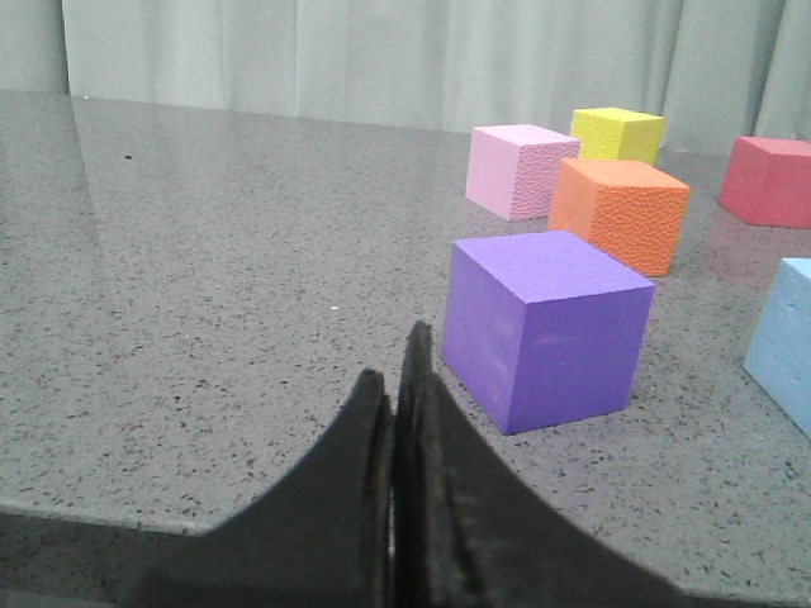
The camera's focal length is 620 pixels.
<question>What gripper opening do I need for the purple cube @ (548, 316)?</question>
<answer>3.2 in</answer>
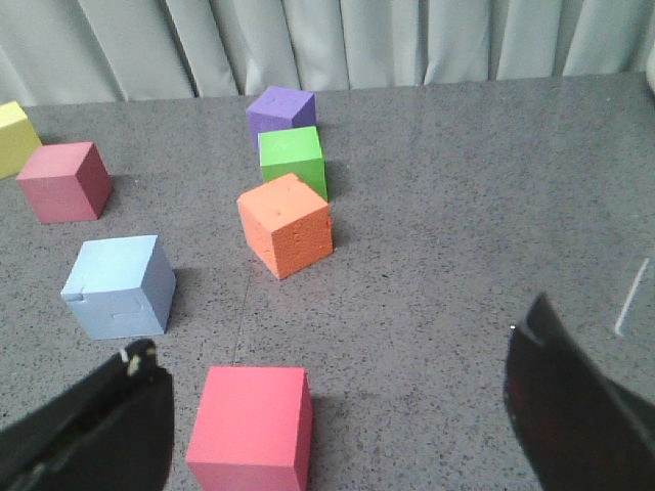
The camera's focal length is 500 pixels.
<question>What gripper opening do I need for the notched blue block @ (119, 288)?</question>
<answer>3.6 in</answer>
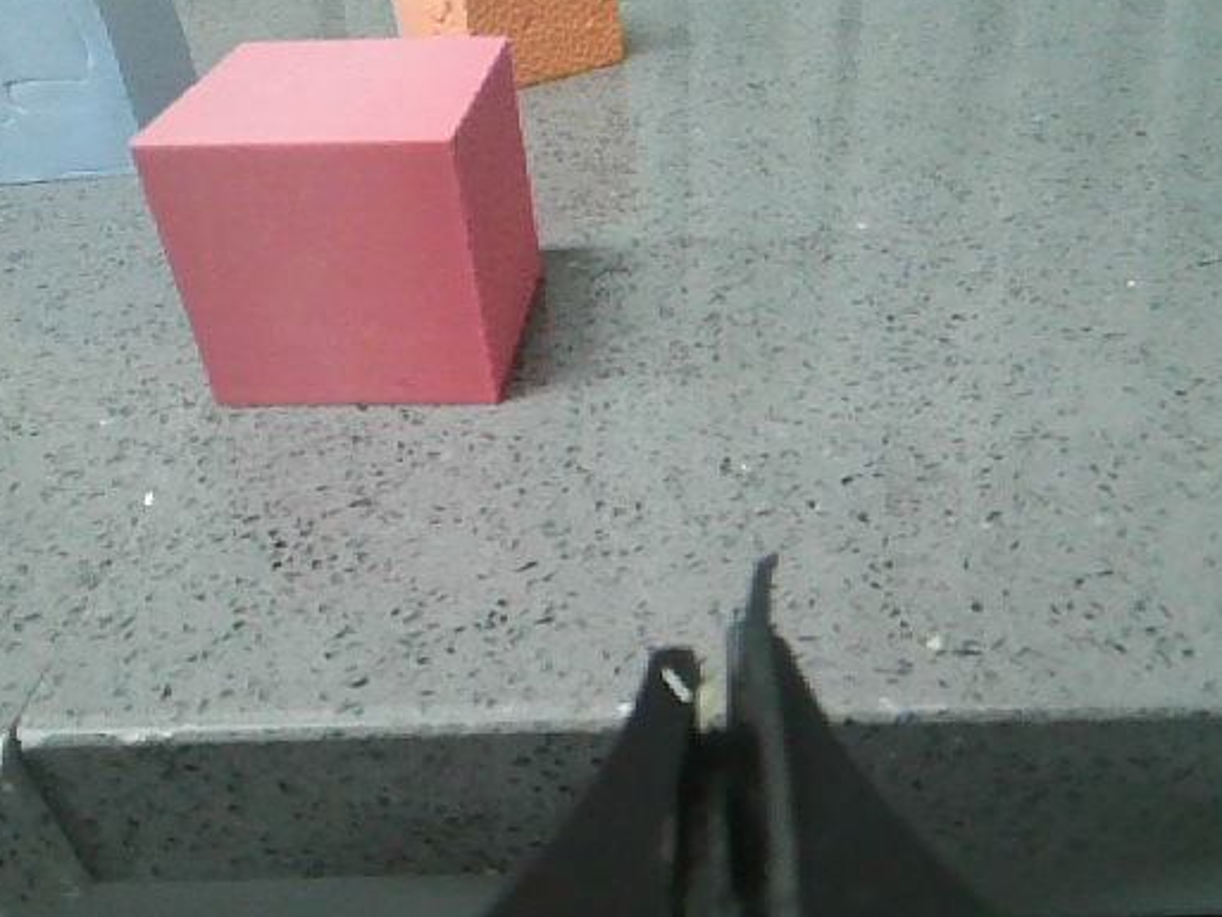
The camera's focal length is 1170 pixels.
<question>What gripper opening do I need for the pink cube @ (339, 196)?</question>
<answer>3.2 in</answer>
